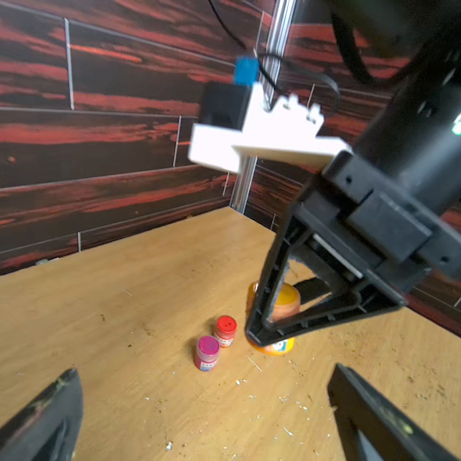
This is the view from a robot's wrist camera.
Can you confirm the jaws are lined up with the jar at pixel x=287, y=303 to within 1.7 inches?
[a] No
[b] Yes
[a] No

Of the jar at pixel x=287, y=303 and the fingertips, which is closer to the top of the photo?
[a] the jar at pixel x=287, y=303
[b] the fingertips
[a] the jar at pixel x=287, y=303

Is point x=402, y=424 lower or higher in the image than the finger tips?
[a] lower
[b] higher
[a] lower

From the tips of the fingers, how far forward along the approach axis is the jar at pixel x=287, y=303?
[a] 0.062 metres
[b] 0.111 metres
[a] 0.062 metres

